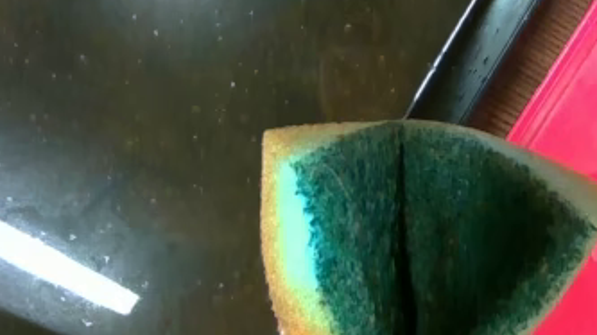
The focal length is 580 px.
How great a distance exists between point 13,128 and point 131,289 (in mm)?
67

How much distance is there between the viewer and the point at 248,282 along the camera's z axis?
0.714 feet

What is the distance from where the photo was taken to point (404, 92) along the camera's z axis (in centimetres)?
19.5

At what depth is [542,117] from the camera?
0.193m

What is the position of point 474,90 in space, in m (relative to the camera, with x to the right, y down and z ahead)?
(0.057, -0.025, 0.184)

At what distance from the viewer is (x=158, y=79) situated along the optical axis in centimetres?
20.2

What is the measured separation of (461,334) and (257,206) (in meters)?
0.137

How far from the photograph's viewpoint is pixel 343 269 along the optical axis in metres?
0.081

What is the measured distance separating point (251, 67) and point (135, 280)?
88 millimetres

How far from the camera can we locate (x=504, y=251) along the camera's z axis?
79mm

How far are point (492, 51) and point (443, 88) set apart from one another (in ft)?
0.065

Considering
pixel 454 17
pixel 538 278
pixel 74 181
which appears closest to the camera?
pixel 538 278

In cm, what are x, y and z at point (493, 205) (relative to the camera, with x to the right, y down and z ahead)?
(2.8, 0.5, 8.1)

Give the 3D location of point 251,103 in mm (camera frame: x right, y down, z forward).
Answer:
(-15, -22, 201)

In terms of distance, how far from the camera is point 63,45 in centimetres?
20.3

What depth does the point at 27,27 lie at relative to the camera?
0.202 meters

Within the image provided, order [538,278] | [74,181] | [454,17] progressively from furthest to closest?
[74,181], [454,17], [538,278]

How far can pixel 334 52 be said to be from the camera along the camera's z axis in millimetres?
194

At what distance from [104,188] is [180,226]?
2.8 cm

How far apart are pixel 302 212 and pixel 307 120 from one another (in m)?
0.120

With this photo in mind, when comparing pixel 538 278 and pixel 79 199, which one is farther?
pixel 79 199

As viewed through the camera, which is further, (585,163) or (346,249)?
(585,163)
